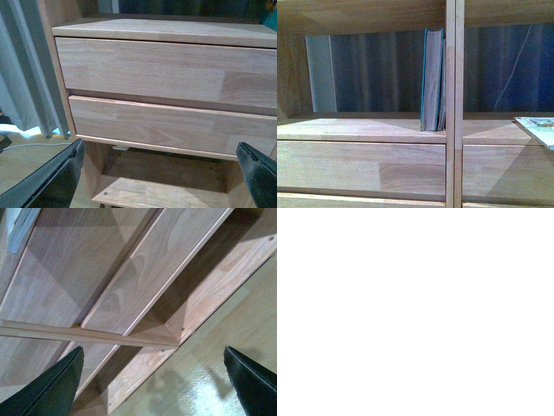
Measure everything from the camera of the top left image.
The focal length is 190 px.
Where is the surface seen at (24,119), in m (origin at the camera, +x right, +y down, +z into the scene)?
(-0.717, 0.097, 1.215)

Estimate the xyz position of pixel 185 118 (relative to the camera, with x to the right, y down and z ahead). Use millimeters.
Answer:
(116, 36, 467)

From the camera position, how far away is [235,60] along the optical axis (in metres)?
0.37

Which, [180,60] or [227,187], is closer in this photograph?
[180,60]

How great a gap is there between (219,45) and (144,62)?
15.2 centimetres

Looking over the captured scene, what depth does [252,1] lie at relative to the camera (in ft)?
2.04

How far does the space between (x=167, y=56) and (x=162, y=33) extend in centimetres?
4.8

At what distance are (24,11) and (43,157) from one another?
0.73m

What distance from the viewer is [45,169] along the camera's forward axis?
0.07 meters

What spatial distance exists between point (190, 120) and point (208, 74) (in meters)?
0.12

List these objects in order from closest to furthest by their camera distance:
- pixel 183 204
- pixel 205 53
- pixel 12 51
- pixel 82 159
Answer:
pixel 82 159, pixel 205 53, pixel 183 204, pixel 12 51

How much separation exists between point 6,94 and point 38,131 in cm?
30.3

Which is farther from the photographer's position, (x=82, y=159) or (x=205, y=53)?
(x=205, y=53)

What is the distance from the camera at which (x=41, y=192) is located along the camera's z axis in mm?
66

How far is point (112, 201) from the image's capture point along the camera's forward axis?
735mm

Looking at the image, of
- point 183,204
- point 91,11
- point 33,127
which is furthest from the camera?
point 33,127

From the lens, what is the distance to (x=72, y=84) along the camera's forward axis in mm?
484

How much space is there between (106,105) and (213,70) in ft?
0.88

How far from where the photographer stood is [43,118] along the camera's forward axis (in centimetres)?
116.2

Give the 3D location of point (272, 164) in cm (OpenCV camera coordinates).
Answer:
(5.6, 2.6, 7.8)

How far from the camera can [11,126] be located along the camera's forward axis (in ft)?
4.26

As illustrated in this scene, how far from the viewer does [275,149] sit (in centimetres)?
46.1

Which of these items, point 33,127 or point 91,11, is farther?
point 33,127
